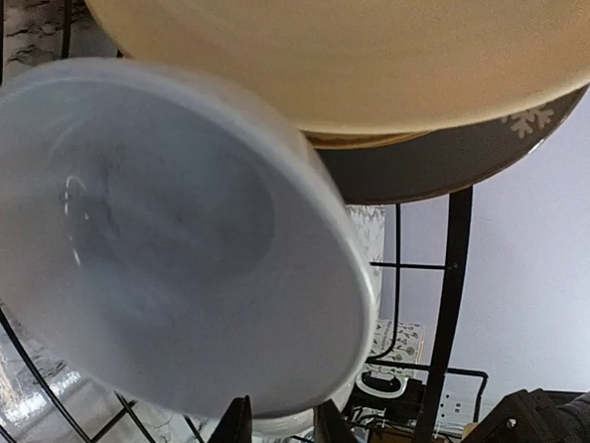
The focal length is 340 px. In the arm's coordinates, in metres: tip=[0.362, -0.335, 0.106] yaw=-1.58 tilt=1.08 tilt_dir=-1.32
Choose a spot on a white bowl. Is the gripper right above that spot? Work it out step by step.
White bowl: pixel (157, 224)
Spot straight below the gripper: (173, 369)
Gap right in the picture ≈ 0.010 m (as if seen from straight overhead; perspective puts the point's pixel left of the landing spot)
Gap up in the picture ≈ 0.052 m
Picture right, in the arm's axes = (cos(yaw), sin(yaw)) = (cos(-1.58), sin(-1.58)) = (-0.009, -1.000)
Picture up, in the arm's axes = (-sin(yaw), cos(yaw)) = (1.000, -0.009)
Move = gap right × picture right + gap up × picture up = 0.010 × (-0.009, -1.000) + 0.052 × (1.000, -0.009) = (0.052, -0.010) m
Goal = tip + move = (0.362, -0.335) + (0.052, -0.010) = (0.414, -0.345) m
Length of the move = √(0.052² + (-0.010)²) = 0.053 m
Lined up (within 0.02 m)? 0.053 ≥ 0.02, so no
